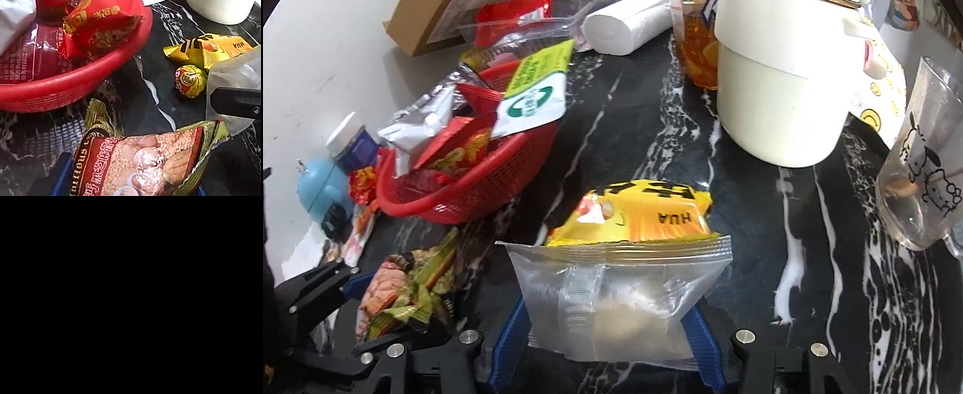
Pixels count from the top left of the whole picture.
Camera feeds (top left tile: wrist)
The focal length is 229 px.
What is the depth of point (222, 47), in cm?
18.1
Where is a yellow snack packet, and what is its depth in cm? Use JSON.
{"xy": [210, 50], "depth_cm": 18.1}
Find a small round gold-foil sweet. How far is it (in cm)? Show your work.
Position in the image: (190, 81)
Endpoints: (191, 65), (191, 98)
Size in pixels = 98 - 65 = 33 px
Real size ≈ 2.7 cm
Depth = focal length * real size / size in pixels = 229 * 2.7 / 33 = 18.7 cm
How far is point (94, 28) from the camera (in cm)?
13.2
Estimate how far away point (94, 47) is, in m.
0.14
